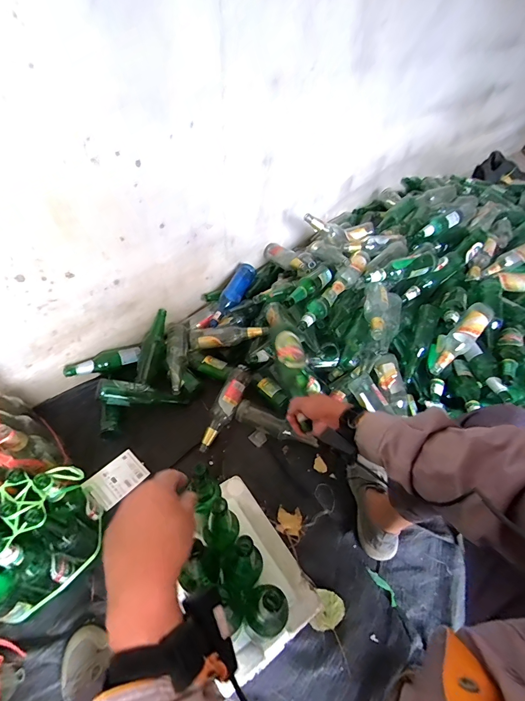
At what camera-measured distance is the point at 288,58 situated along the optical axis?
0.920 m

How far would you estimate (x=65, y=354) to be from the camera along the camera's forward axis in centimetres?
99.4

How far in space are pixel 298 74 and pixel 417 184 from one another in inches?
46.07

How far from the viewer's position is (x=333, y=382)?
114.7 centimetres

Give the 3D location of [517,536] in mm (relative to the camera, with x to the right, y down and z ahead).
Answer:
(253, 185, 348)

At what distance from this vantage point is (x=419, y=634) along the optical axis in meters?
0.750

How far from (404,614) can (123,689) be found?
0.739 meters

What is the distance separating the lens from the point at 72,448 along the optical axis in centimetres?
94.0

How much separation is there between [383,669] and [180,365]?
861 mm

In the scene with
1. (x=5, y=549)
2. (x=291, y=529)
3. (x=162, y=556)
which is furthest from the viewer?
(x=291, y=529)

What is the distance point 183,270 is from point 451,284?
89.4 cm

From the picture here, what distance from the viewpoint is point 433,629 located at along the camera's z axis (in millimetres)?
753

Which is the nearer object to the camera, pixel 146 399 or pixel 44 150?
pixel 44 150

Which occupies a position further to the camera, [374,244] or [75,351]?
[374,244]

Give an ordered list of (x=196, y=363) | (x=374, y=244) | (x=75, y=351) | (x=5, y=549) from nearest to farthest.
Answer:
(x=5, y=549)
(x=75, y=351)
(x=196, y=363)
(x=374, y=244)

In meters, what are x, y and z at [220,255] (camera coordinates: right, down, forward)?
(-0.143, -0.321, 1.188)

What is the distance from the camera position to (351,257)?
1.171 m

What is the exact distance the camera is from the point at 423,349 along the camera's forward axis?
1.063m

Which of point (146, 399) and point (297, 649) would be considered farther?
point (146, 399)

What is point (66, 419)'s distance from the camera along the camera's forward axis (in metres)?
0.946

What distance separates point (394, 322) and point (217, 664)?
93.0 cm

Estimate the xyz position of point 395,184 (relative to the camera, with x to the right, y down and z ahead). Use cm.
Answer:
(69.3, -86.1, 182.0)

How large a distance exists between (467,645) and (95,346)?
3.473 ft
